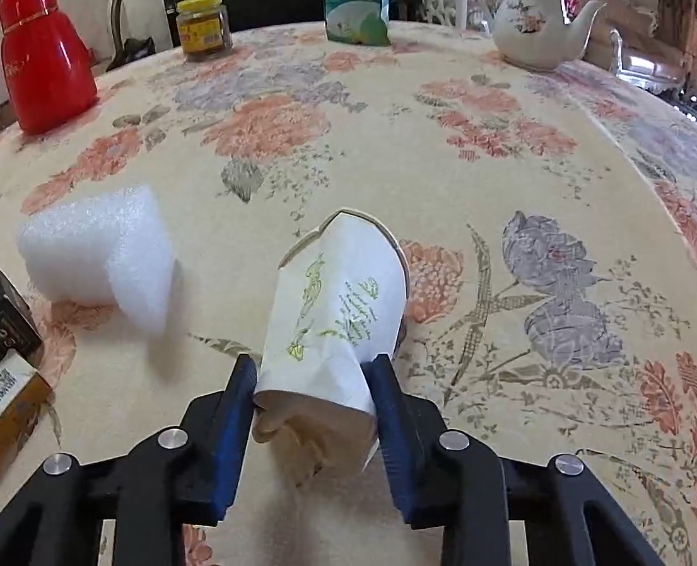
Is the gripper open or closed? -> Partly open, around a cup
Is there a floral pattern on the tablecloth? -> Yes, there is.
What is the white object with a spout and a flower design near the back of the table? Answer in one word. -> Teapot
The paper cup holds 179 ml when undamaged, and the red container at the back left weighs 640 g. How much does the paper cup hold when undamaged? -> 179 ml
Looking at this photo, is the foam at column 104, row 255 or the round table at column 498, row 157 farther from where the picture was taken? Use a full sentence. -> Out of the foam at column 104, row 255 and the round table at column 498, row 157, the one further from the camera is the round table.
